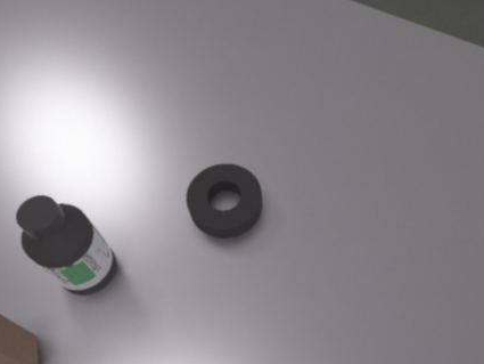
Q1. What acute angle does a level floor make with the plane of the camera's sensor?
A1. 32 degrees.

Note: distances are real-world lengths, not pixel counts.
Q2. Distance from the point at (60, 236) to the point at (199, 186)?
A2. 141 millimetres.

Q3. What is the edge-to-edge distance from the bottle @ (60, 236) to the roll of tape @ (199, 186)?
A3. 77 millimetres.

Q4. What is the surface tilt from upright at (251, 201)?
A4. 90 degrees.

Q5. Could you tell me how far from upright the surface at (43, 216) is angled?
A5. 90 degrees.

